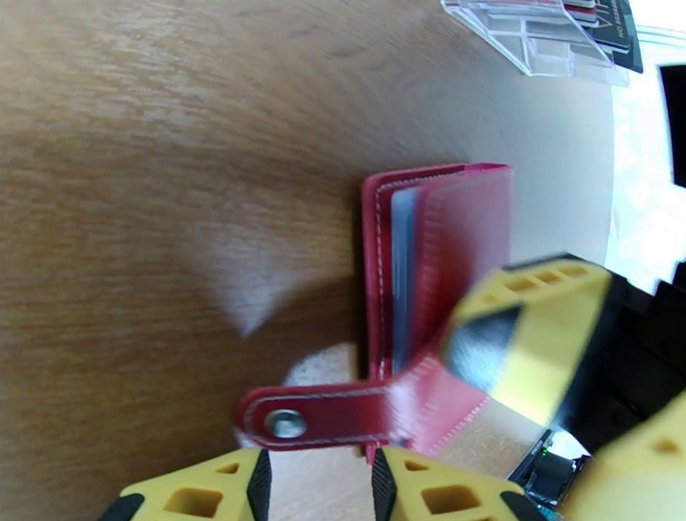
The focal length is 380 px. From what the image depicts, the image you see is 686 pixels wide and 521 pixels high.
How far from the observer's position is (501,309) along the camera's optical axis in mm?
98

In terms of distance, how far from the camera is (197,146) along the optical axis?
0.069 meters

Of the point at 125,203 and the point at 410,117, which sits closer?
the point at 125,203

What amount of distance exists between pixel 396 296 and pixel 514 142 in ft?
0.377

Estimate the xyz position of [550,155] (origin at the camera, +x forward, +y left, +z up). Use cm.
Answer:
(21.3, -13.5, 6.8)

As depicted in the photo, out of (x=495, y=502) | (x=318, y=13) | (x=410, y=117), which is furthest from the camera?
(x=410, y=117)

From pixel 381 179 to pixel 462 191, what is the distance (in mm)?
30

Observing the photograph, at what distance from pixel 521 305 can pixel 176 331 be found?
0.290 ft

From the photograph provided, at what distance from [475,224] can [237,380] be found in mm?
89

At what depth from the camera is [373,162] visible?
0.103 meters

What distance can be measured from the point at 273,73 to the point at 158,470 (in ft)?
0.318

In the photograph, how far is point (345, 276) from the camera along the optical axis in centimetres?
10.4

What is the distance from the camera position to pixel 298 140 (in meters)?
0.085

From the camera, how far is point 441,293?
0.373 ft

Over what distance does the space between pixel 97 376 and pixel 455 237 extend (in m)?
0.104

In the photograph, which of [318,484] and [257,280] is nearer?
[257,280]

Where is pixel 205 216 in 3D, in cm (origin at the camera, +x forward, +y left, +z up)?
(7.4, 2.8, 0.9)

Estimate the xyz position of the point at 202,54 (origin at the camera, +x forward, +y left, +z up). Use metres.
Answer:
(0.065, 0.028, 0.042)

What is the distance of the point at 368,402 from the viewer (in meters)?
0.089

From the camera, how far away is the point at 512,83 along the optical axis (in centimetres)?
16.0

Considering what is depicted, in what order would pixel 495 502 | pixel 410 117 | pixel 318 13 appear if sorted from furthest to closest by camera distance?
pixel 410 117 > pixel 318 13 > pixel 495 502

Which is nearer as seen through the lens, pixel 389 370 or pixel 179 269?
pixel 179 269

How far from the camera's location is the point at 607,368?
106mm
